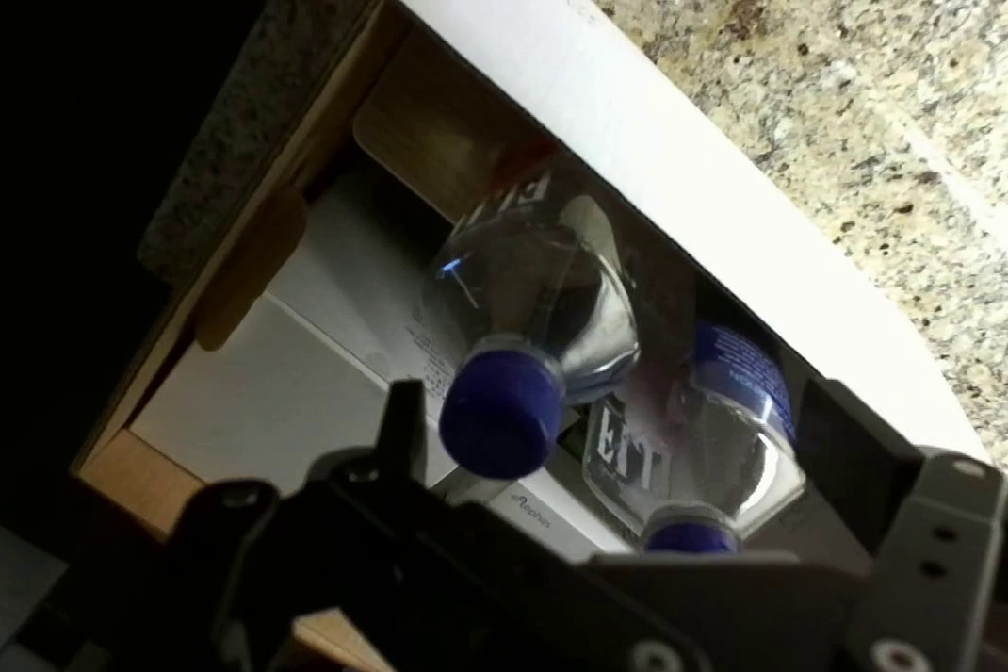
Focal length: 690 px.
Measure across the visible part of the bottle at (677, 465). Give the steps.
Physical size ≈ 8.1 cm
Endpoints: (618, 517), (781, 376)
Size in pixels = √((781 - 618)² + (517 - 376)²) = 216 px
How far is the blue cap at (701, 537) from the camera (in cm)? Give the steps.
Physical size ≈ 2.6 cm
Endpoints: (646, 537), (735, 537)
Size in pixels = 735 - 646 = 89 px
Depth = focal length × physical size / size in pixels = 690 × 2.6 / 89 = 20.2 cm
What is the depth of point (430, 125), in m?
0.321
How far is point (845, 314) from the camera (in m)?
0.357
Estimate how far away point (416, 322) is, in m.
0.380
